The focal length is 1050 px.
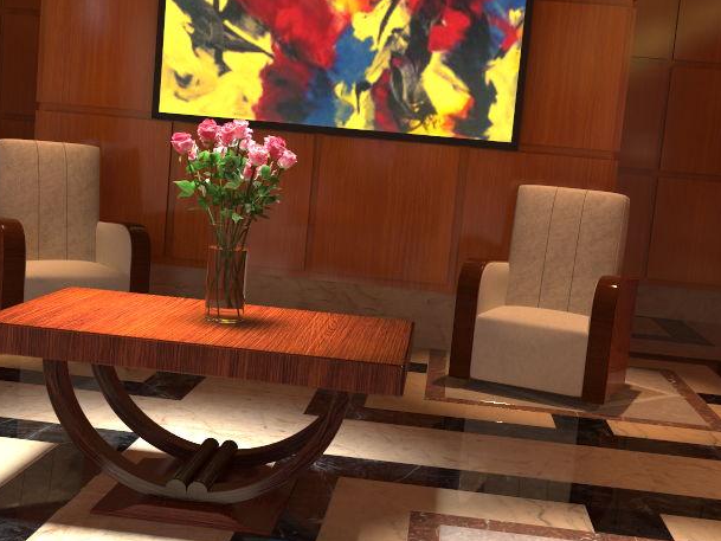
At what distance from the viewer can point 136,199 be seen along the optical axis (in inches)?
231

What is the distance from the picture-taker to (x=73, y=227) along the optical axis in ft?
17.6

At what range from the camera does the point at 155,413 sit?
13.2ft

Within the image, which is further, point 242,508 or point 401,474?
point 401,474

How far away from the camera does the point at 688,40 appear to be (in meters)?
7.60

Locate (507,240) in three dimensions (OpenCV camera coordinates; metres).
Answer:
(0.80, -0.16, 5.70)

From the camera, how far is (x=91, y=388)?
4.30 metres

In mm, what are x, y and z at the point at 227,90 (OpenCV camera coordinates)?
(-719, -975, 5684)

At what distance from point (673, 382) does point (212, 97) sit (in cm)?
288

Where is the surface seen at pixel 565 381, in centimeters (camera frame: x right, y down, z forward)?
(92, 50, 473)

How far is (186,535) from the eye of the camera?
2833mm

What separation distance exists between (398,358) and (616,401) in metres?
2.43

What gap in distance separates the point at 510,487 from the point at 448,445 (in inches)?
18.4

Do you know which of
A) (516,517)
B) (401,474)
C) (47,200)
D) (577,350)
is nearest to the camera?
(516,517)

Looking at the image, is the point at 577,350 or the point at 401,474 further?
the point at 577,350

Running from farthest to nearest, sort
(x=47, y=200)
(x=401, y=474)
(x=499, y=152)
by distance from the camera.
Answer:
(x=499, y=152), (x=47, y=200), (x=401, y=474)

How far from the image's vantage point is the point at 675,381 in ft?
18.2

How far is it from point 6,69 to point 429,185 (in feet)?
13.3

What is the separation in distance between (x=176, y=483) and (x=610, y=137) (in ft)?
11.4

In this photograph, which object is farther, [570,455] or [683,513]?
[570,455]

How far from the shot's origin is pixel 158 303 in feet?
10.9

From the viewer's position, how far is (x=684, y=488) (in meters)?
3.68

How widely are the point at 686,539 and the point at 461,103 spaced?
2987 millimetres
